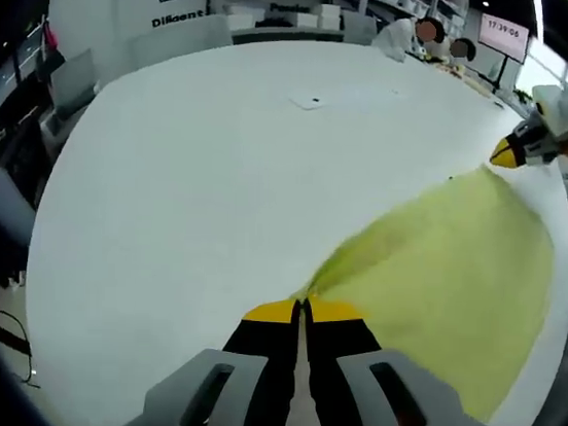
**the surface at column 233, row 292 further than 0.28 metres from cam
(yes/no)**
no

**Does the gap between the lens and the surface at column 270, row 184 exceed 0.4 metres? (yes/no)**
no

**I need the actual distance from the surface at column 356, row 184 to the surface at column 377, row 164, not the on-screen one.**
0.05 metres

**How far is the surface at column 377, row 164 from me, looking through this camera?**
0.25 metres

